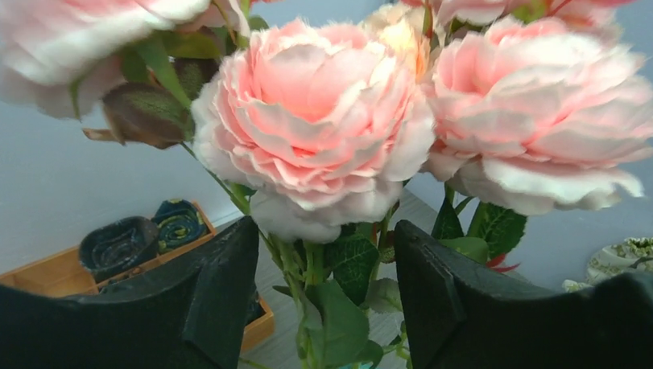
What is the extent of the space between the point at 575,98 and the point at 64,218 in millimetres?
577

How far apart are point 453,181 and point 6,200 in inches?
20.84

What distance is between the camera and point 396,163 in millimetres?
95

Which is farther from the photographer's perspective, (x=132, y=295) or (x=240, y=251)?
(x=240, y=251)

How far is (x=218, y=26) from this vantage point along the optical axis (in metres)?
0.107

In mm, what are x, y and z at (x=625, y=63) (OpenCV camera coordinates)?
(83, -33, 94)

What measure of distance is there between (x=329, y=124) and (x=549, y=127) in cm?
5.8

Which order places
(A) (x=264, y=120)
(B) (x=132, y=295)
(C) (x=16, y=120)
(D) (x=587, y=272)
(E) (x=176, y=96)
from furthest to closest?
(D) (x=587, y=272) → (C) (x=16, y=120) → (E) (x=176, y=96) → (A) (x=264, y=120) → (B) (x=132, y=295)

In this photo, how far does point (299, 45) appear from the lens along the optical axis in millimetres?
92

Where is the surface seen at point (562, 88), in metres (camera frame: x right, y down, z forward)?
(0.061, -0.025, 0.088)

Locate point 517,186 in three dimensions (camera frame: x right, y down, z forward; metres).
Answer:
(0.051, 0.001, 0.092)

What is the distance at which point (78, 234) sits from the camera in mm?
500

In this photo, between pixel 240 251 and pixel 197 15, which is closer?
pixel 197 15

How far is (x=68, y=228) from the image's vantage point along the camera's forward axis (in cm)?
48.7

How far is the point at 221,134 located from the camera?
0.314 feet

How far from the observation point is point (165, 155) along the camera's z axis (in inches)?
20.42

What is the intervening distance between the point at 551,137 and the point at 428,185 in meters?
0.636

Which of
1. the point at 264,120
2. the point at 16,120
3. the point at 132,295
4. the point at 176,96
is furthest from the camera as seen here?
the point at 16,120

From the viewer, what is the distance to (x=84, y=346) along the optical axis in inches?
1.96

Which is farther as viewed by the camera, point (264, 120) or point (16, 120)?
point (16, 120)

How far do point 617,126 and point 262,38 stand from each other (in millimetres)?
98

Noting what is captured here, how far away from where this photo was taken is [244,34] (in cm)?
10.8
